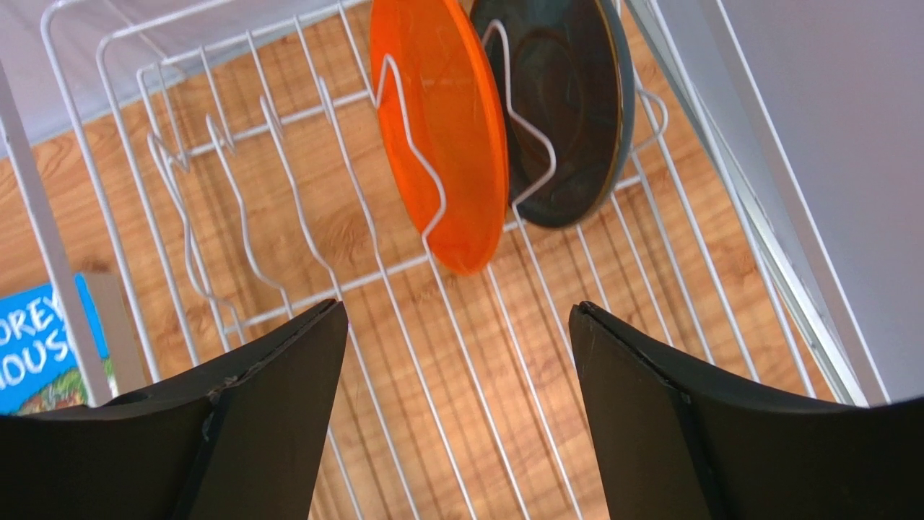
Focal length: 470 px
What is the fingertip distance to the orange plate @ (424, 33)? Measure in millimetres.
Something like 123 millimetres.
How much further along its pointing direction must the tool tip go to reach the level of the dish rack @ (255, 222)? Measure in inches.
Something like 5.0 inches.
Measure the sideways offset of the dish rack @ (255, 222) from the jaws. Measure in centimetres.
13.0 centimetres to the left, roughly.
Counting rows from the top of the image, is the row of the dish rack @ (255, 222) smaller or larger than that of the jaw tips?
The row number is smaller for the dish rack @ (255, 222).
